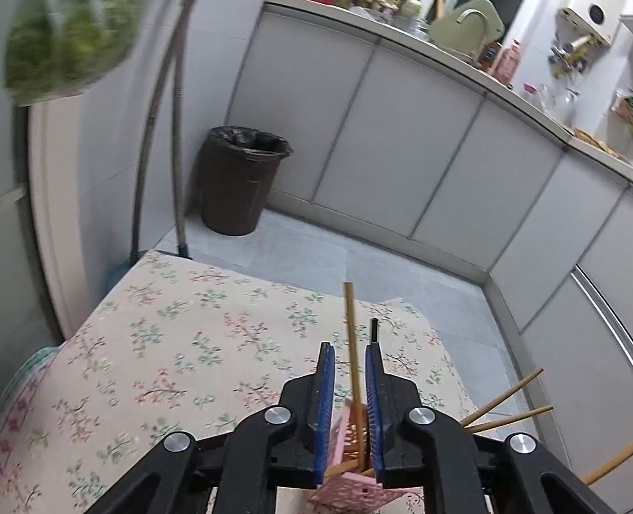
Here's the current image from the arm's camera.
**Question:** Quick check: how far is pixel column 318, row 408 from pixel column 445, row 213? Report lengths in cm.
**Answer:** 121.0 cm

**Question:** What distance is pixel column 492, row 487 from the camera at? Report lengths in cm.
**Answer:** 5.6 cm

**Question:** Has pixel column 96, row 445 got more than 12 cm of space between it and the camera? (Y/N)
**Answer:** Y

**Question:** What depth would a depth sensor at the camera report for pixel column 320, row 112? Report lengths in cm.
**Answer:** 102.5 cm

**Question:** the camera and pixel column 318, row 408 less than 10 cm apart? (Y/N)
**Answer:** Y

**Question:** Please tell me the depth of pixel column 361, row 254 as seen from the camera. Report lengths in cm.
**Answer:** 121.1 cm

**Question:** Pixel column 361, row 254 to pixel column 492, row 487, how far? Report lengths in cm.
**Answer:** 116.4 cm

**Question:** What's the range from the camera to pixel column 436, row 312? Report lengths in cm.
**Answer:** 106.3 cm

